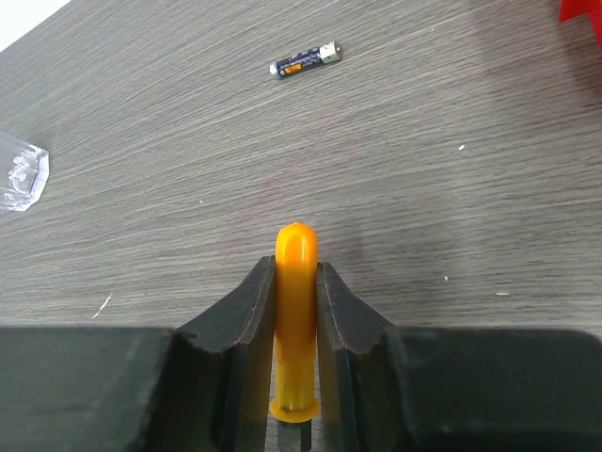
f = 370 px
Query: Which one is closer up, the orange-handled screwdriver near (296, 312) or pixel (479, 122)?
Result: The orange-handled screwdriver near (296, 312)
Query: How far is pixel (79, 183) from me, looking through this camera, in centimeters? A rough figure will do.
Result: Roughly 31 cm
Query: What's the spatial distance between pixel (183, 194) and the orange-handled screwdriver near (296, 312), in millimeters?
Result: Roughly 147 mm
